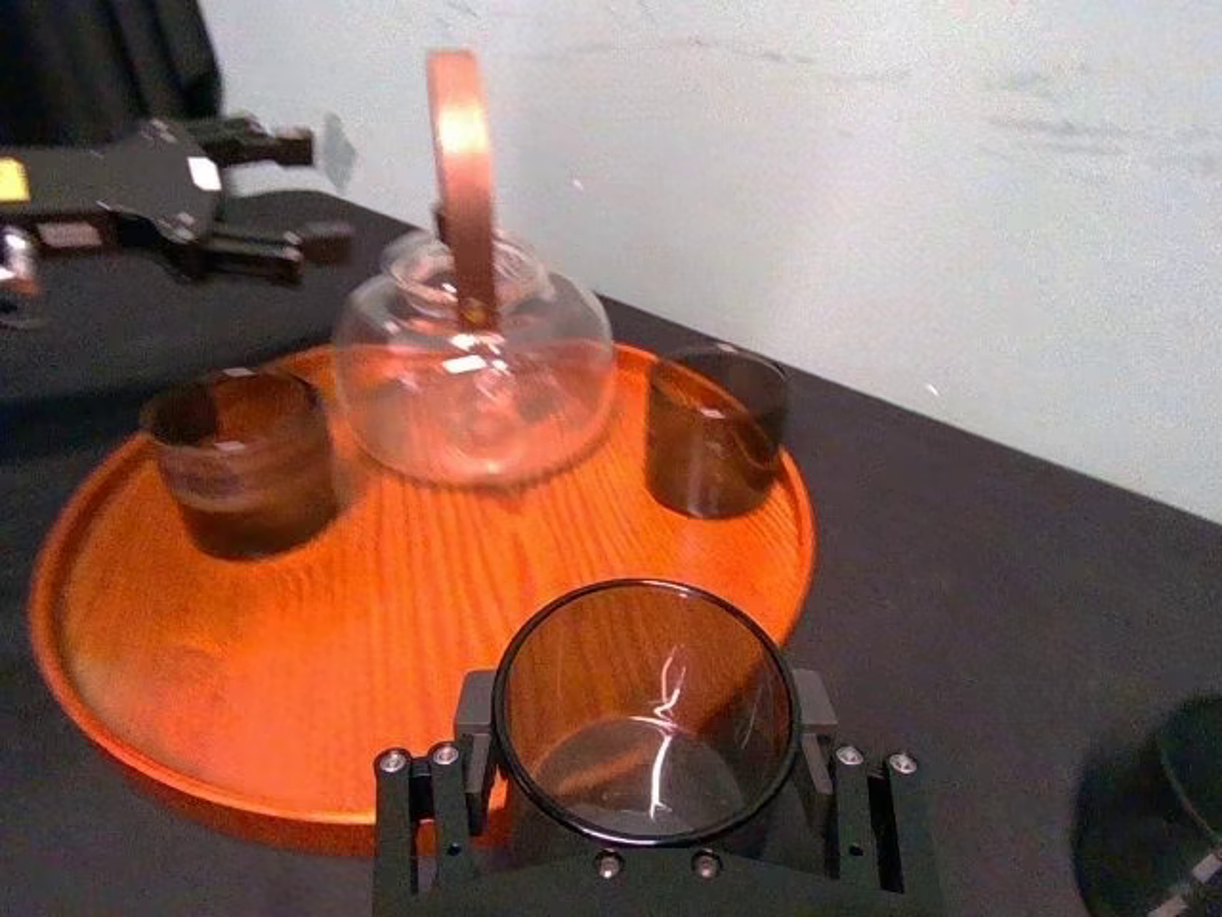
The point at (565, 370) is 5.9 cm above the table.
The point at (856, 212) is 10.0 cm above the table.
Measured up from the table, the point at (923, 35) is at 19.1 cm.
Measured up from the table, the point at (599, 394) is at 4.0 cm.
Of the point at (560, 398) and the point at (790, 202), the point at (790, 202) is higher.
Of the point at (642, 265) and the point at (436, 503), the point at (642, 265) is higher.
